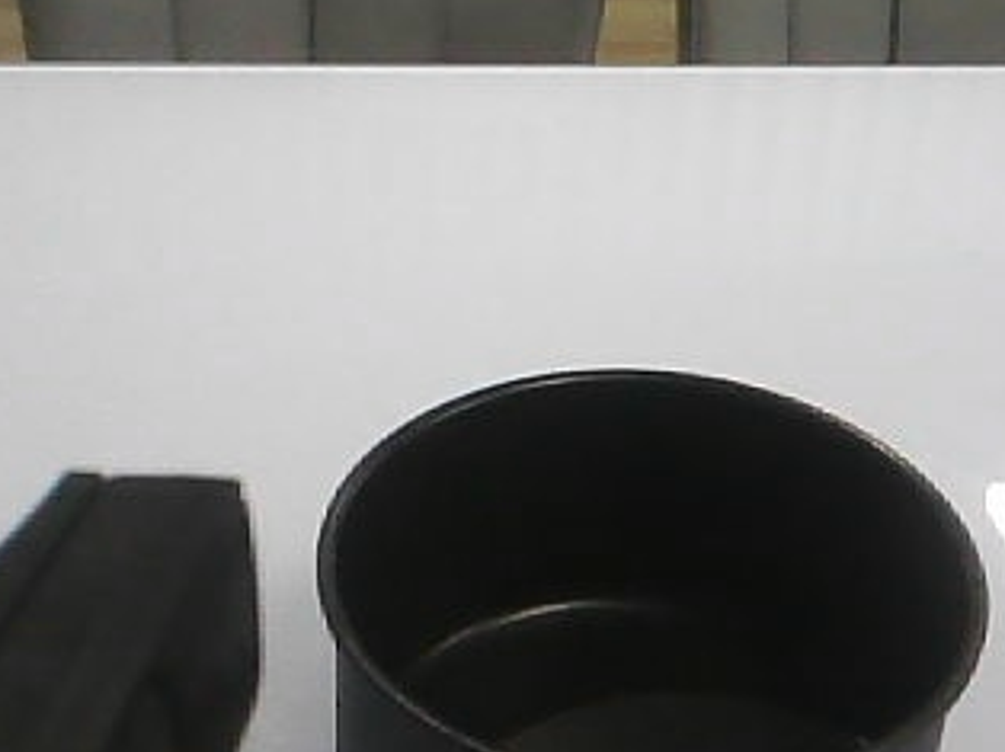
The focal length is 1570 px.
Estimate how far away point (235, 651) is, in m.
0.100
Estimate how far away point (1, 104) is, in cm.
81.8
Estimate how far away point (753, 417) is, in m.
0.460
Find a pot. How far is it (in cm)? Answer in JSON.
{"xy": [657, 619], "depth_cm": 50.0}
